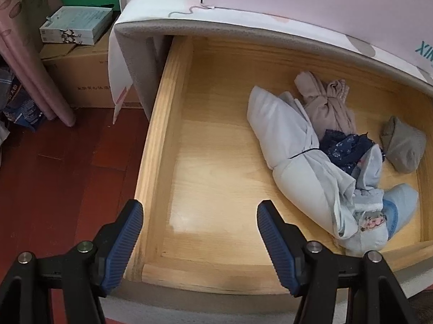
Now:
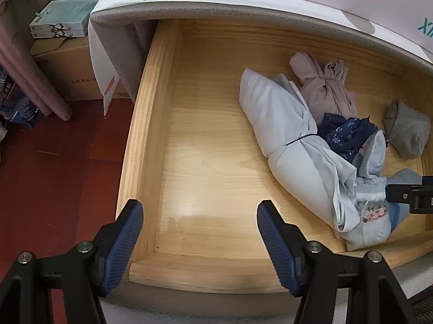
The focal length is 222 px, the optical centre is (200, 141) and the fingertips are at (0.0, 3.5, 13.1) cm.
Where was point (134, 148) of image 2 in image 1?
[150, 155]
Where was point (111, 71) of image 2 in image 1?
[125, 81]
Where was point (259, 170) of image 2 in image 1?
[264, 182]
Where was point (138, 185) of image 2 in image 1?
[154, 191]
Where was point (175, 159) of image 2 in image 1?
[184, 169]
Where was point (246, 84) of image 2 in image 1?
[254, 101]
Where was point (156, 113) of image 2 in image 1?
[170, 124]
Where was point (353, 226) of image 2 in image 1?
[351, 234]
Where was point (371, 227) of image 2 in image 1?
[368, 235]
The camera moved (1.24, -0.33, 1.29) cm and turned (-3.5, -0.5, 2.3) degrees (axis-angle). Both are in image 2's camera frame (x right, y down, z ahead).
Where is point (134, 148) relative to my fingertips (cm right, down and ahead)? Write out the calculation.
Match in image 1: (150, 155)
Lens distortion: too large to triangulate
Depth ~ 16.7 cm
Right of the camera ~ -5.2 cm
Down from the camera ~ 0.5 cm
From the fingertips = (right, down, depth) - fingertips = (-5.2, 0.5, 16.7) - (0.0, 3.5, 13.1) = (-5.2, -3.0, 3.6) cm
Between the fingers? no
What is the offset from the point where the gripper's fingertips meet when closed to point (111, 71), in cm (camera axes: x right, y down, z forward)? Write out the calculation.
Match in image 1: (125, 81)
Lens distortion: too large to triangulate
Depth ~ 24.2 cm
Right of the camera ~ -10.8 cm
Down from the camera ~ -8.5 cm
From the fingertips = (right, down, depth) - fingertips = (-10.8, -8.5, 24.2) - (0.0, 3.5, 13.1) = (-10.8, -12.0, 11.1) cm
Between the fingers? no
